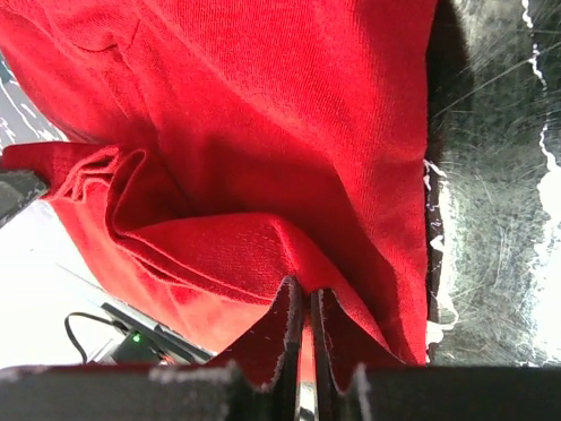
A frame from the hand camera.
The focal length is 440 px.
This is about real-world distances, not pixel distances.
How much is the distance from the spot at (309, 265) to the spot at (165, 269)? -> 6.0 centimetres
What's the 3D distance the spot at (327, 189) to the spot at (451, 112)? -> 5.2 centimetres
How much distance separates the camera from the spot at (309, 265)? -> 14.8 centimetres
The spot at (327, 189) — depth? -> 15.7 centimetres
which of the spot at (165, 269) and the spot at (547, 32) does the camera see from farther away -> the spot at (165, 269)
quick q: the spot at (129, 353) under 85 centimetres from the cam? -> yes
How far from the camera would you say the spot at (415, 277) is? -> 16.0 centimetres
